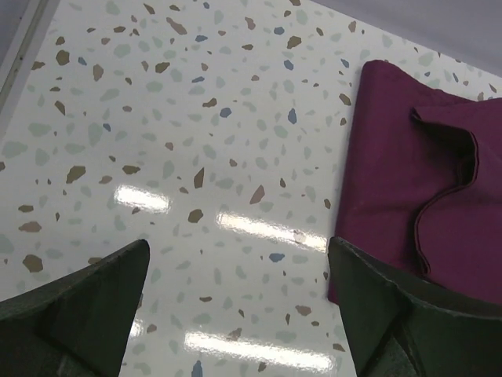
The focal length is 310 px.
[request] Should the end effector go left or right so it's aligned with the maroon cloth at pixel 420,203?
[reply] right
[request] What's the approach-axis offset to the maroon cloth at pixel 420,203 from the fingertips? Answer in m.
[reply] about 0.167 m
